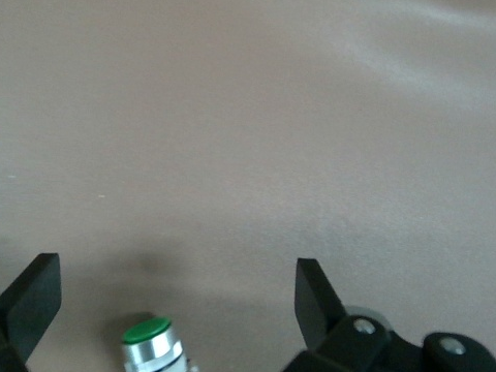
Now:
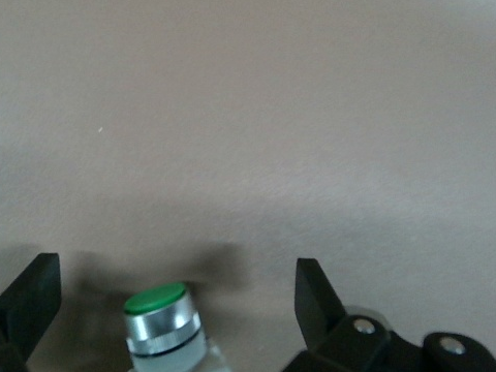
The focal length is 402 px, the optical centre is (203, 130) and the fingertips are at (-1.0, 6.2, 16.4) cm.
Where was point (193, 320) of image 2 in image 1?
[175, 347]
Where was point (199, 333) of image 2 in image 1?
[181, 357]
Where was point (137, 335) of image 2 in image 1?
[132, 359]
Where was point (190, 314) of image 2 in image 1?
[172, 343]
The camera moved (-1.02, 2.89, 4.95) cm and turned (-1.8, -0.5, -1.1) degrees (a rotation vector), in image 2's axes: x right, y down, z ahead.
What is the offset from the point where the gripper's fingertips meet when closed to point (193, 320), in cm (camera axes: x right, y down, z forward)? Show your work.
Same point in image 1: (175, 347)
Lens distortion: small
Corrected for the turn = (175, 347) rotated by (1.8, 0.5, 1.1) degrees = (175, 330)
Disparity in x = 175 - 193 = -18 px
Pixels from centre = 175 - 203 = -28 px
Depth = (focal length * move right - pixels from centre * move ahead) / disparity = (402 * (-1.02) - (-28) * 4.95) / (-18) = (-410.04 - (-138.6)) / (-18) = -271.44 / (-18) = 15.1 cm
Right of the camera = (x - centre x) * depth / focal length = (193 - 203) * 15.1 / 402 = -0.4 cm
Down from the camera = (y - centre y) * depth / focal length = (320 - 130) * 15.1 / 402 = 7.1 cm
From the fingertips = (right, down, depth) - fingertips = (-0.4, 7.1, 15.1) - (-1.0, 6.2, 16.4) = (0.6, 0.9, -1.3) cm
Between the fingers? yes
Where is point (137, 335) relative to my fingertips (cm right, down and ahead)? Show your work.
Same point in image 1: (132, 359)
Lens distortion: small
Corrected for the turn = (132, 359) rotated by (1.8, 0.5, 1.1) degrees = (133, 341)
Disparity in y = 341 - 335 = 6 px, too small to triangulate
Depth by eye ≈ 14.0 cm
Right of the camera = (x - centre x) * depth / focal length = (137 - 203) * 14.0 / 402 = -2.3 cm
Down from the camera = (y - centre y) * depth / focal length = (335 - 130) * 14.0 / 402 = 7.1 cm
From the fingertips = (right, down, depth) - fingertips = (-2.3, 7.1, 14.0) - (-1.0, 6.2, 16.4) = (-1.3, 0.9, -2.4) cm
Between the fingers? maybe
